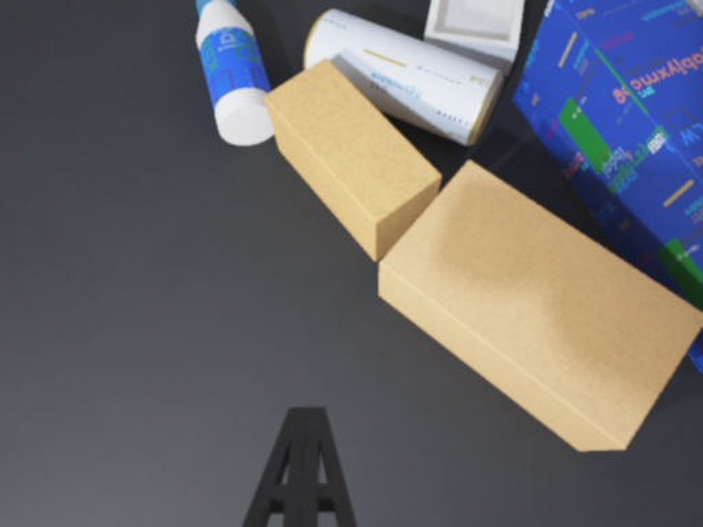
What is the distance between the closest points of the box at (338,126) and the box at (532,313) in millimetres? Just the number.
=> 6
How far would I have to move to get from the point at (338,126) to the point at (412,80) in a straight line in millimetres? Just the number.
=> 67
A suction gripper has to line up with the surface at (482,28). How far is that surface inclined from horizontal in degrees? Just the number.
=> 0
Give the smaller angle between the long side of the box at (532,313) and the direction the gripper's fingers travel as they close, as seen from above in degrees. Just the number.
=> 41
